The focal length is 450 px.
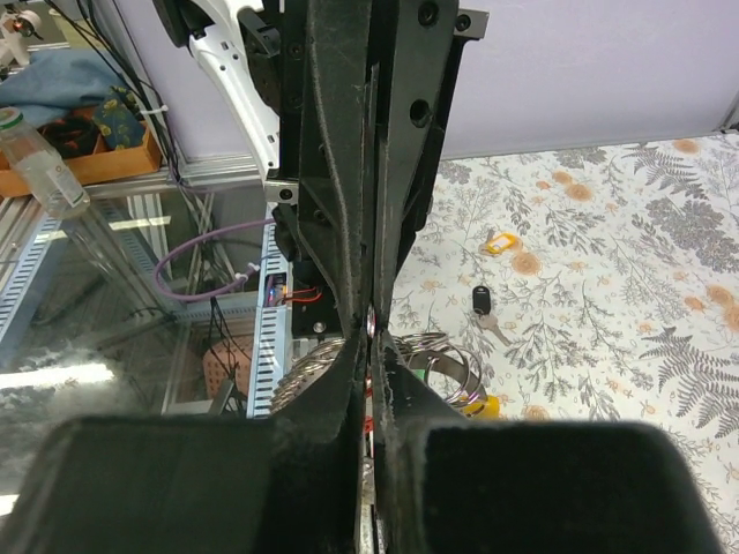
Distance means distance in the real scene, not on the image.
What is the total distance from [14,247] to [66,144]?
18.4 centimetres

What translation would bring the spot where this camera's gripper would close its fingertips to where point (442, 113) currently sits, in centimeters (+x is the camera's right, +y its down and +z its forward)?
(3.1, -9.1, 4.5)

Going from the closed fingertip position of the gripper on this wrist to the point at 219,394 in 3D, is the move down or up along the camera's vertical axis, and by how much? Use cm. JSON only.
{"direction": "down", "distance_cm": 11.1}

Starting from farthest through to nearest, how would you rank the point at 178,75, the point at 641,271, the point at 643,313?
the point at 178,75 → the point at 641,271 → the point at 643,313

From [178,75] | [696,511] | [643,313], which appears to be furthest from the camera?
[178,75]

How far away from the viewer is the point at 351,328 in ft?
0.486

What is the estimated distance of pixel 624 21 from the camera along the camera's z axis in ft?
2.256

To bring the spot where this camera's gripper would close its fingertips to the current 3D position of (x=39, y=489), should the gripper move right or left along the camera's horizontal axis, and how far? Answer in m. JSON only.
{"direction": "left", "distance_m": 0.023}

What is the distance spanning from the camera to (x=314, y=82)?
0.155 m

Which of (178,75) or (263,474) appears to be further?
(178,75)

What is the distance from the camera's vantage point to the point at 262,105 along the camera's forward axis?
1.555 ft

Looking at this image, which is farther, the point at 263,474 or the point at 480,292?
the point at 480,292

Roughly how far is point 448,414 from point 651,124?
3.149 ft

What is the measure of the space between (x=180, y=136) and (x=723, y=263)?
84.8cm

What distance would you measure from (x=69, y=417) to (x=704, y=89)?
3.572 ft

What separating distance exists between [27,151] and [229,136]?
29.1cm

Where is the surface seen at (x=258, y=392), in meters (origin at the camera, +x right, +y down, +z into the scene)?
(-0.132, 0.127, 0.518)

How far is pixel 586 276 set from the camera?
599 mm

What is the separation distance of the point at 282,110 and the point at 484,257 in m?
0.482

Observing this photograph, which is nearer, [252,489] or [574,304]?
[252,489]

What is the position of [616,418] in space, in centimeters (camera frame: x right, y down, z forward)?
(25.9, 14.5, 47.8)

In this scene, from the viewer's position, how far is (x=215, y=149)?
2.609ft

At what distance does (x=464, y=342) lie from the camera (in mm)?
546

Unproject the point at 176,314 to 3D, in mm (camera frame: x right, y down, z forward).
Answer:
(-261, 43, 596)

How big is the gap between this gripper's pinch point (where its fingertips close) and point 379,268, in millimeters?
24

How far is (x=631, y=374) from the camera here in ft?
1.665

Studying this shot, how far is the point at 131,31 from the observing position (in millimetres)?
632
